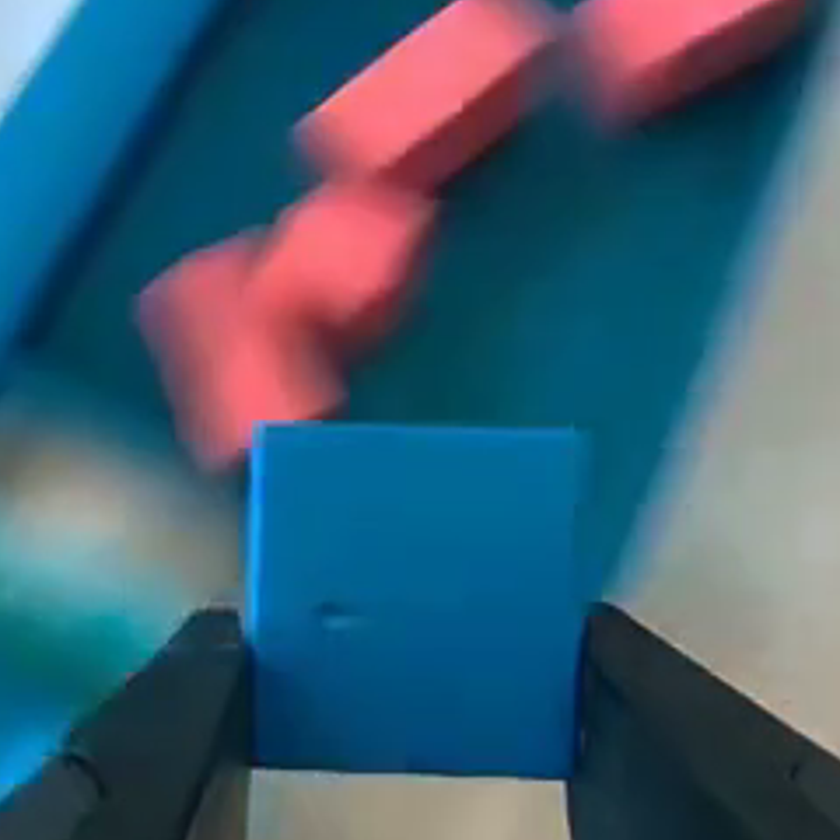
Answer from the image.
Viewed from the camera, which direction does the red cube at (708, 5) move if it trades places with the blue block at (414, 600): right or left?
=> left
If objects were handed over in order from the top of the image to the bottom, which of the red cube at (708, 5) or the blue block at (414, 600) would be handed over first?
=> the red cube
If the photo were cut vertically halfway between the blue block at (414, 600) and the red cube at (708, 5), would the blue block at (414, 600) be on the right or left piece?
=> left
If someone denied that the blue block at (414, 600) is farther from the camera than the red cube at (708, 5), would they be wrong or right?
=> right
